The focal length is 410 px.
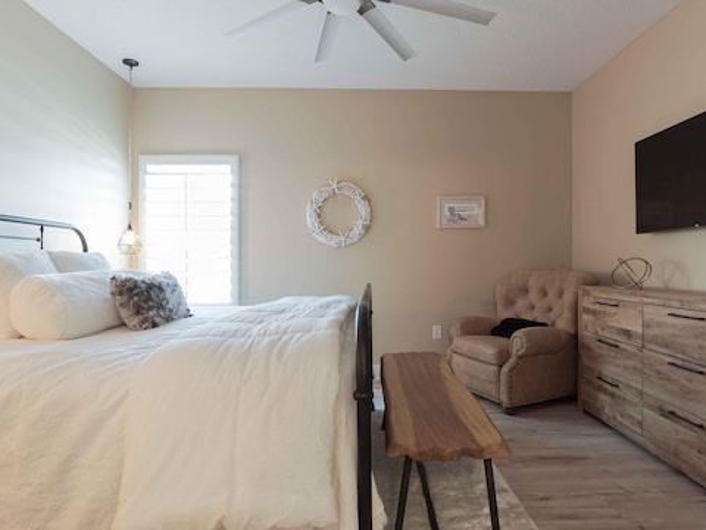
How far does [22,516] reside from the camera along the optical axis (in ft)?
4.21

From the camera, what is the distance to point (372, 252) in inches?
154

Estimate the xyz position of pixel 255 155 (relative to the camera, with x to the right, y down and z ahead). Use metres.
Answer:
(-0.92, -1.04, 3.93)

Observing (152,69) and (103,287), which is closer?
(103,287)

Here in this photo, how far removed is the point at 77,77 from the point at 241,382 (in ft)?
10.6

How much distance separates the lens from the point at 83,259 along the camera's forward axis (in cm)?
255

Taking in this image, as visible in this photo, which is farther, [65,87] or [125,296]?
[65,87]

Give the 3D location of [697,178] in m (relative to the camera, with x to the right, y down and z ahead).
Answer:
(2.05, -0.51, 2.31)

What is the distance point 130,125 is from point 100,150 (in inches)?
20.8

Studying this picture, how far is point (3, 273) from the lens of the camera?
1.94 meters

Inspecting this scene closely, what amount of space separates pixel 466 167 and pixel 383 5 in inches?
67.8

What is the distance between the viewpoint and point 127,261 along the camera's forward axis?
393cm

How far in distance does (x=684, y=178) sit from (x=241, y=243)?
3.48 meters

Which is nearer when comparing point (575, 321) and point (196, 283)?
point (575, 321)

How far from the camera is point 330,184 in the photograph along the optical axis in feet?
12.7

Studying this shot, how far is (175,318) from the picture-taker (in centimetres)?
235

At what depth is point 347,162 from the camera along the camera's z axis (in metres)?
3.91

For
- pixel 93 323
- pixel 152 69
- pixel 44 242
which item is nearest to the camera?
pixel 93 323

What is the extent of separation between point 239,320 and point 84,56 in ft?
9.47

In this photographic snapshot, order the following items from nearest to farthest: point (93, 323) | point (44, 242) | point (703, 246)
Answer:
1. point (93, 323)
2. point (703, 246)
3. point (44, 242)

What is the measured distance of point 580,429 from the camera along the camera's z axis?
262cm

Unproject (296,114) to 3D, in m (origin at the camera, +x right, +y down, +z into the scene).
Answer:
(-0.53, -1.44, 3.92)

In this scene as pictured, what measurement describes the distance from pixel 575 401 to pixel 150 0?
13.5 ft
